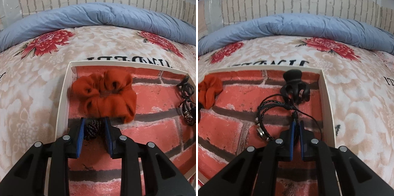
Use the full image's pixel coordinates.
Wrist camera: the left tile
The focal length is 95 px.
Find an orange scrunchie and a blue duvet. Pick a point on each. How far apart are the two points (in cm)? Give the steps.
Orange scrunchie: pixel (106, 94), depth ≈ 12.7 cm
Blue duvet: pixel (94, 18), depth ≈ 36.6 cm
Offset across the image ≈ 41.0 cm
Depth offset = 36.6 - 12.7 = 23.9 cm
Distance = sqrt(offset across the image^2 + depth offset^2) = sqrt(41.0^2 + 23.9^2) = 47.5 cm
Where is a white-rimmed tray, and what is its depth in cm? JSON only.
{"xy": [62, 97], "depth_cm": 12.1}
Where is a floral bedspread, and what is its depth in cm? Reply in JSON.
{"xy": [18, 94], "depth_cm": 16.2}
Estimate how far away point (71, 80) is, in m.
0.166
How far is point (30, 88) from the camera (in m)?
0.171
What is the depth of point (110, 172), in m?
0.094
